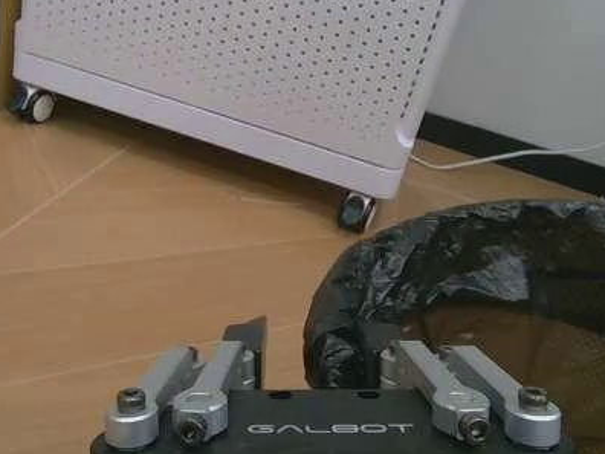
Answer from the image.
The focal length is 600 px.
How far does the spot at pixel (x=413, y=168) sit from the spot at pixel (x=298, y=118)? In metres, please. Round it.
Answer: 0.38 m
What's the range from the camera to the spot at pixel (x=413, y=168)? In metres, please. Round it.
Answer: 1.08 m
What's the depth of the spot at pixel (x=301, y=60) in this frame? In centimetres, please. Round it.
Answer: 73 cm
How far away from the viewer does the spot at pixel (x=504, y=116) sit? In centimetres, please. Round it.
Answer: 118 cm
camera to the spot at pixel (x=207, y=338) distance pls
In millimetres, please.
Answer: 565 mm
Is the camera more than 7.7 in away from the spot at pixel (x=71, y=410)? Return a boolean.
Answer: True
